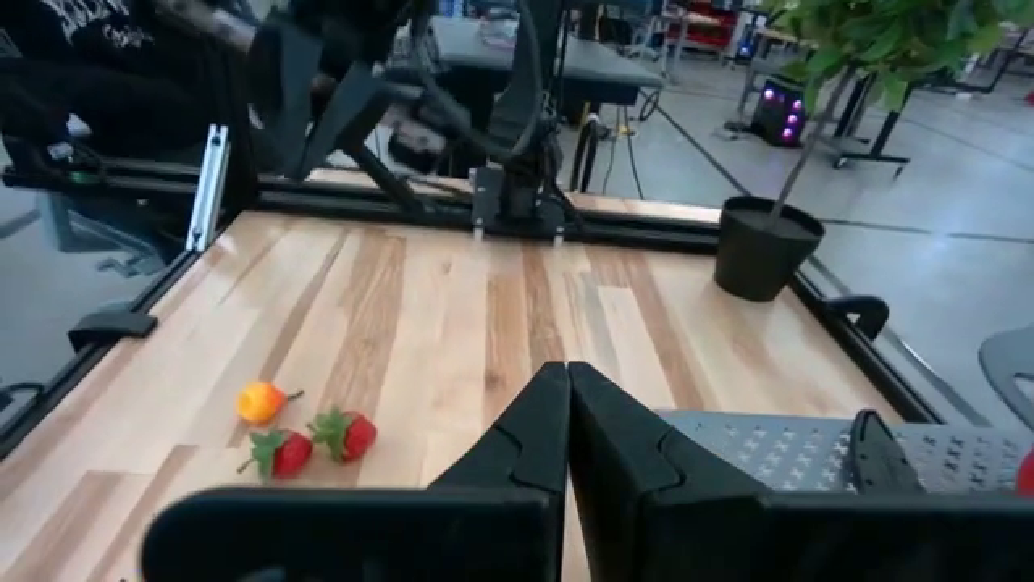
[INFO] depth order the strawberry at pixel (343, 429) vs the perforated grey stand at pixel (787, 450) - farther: the strawberry
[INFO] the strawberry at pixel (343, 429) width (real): 1.7in
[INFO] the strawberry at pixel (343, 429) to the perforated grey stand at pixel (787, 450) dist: 11.2in
